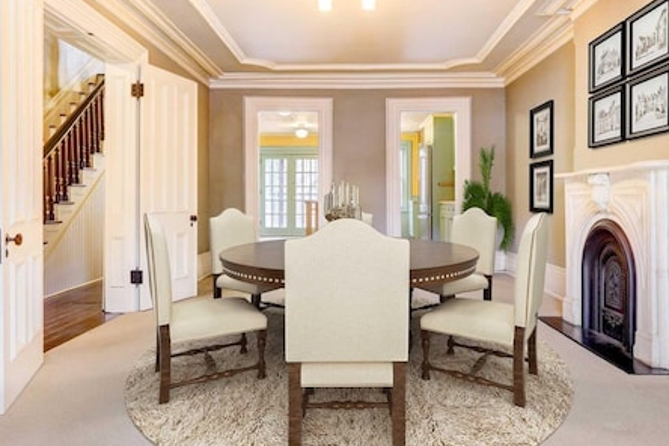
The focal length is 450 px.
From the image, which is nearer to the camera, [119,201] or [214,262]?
[214,262]

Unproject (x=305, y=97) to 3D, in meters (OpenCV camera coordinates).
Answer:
(-0.38, -1.68, 5.87)

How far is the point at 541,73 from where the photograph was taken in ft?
15.5

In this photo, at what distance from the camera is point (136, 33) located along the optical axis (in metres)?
3.97

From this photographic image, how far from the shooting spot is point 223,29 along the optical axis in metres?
4.30

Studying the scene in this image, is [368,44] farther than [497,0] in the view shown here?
Yes

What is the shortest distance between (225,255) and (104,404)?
0.93 meters

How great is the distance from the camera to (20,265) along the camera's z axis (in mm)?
2370

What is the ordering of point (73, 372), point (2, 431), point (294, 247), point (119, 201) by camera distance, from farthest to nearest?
point (119, 201)
point (73, 372)
point (2, 431)
point (294, 247)

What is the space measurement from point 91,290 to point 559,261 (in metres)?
5.02

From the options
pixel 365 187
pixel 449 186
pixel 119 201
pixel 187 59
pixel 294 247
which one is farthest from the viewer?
pixel 449 186

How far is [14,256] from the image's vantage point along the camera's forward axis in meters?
2.27

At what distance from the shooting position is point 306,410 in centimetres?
211

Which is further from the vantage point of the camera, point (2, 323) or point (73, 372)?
point (73, 372)

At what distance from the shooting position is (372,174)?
5941 millimetres

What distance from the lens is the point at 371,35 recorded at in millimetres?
4401

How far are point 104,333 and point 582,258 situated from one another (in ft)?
12.0

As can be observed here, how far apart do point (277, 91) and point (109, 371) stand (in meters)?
4.17

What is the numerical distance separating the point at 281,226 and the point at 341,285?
380 inches

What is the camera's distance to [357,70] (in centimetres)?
553

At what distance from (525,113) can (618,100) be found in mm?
2272

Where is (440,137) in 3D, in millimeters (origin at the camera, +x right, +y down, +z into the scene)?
(2047, -1641, 8419)

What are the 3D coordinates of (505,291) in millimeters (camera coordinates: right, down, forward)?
(1804, 712, 4669)
